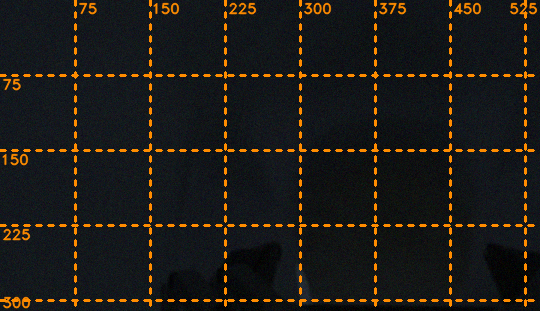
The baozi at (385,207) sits 25.8 cm from the camera.
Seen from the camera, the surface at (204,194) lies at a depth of 26.3 cm.
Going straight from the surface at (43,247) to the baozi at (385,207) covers 16.3 cm.
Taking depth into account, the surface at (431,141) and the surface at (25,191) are 19.5 cm apart.
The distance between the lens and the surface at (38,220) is 27.9 cm.
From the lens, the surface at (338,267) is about 26.2 cm away.
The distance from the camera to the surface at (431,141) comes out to 25.3 cm.
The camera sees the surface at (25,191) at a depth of 27.9 cm.
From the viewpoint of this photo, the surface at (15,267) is 28.2 cm away.
